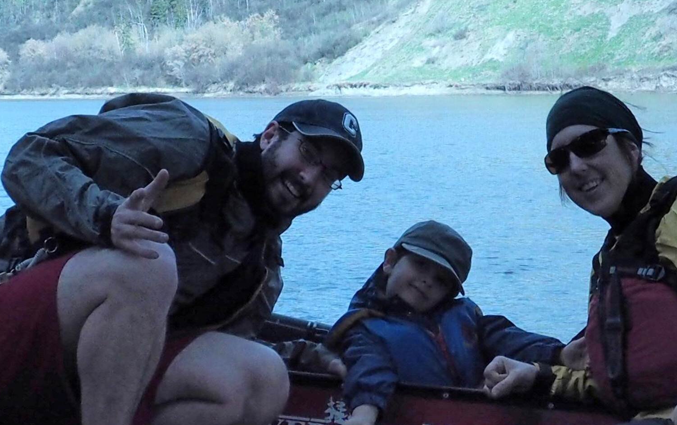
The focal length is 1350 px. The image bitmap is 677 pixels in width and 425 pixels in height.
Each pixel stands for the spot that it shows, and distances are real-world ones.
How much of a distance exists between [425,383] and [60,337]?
93cm

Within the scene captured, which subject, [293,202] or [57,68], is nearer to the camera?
[293,202]

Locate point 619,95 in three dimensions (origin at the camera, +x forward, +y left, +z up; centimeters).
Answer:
(3786, -787, 328)

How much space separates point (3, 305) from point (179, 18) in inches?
2468

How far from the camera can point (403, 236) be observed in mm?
3320

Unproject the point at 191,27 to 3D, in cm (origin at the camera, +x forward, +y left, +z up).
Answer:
(6112, 657, 826)

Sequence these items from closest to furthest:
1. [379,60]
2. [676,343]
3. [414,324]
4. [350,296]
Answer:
[676,343]
[414,324]
[350,296]
[379,60]

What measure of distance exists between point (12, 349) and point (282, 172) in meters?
0.64

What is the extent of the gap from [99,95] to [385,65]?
9644mm

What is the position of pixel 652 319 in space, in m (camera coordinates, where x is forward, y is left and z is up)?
(2.53, -0.59, -0.20)

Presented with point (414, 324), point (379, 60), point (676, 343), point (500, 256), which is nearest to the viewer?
point (676, 343)

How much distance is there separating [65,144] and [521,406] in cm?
111

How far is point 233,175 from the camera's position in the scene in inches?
110

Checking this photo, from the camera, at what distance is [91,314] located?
2.55 metres

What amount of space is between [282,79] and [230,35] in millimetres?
8663

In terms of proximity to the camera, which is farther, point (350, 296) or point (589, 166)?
point (350, 296)

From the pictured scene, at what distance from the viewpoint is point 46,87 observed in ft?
165

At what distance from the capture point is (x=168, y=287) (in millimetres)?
2547

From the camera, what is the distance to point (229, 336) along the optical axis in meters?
2.82

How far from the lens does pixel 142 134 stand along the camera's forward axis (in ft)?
8.81

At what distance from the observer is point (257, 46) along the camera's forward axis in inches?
1952

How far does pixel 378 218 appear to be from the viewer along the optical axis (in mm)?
12029
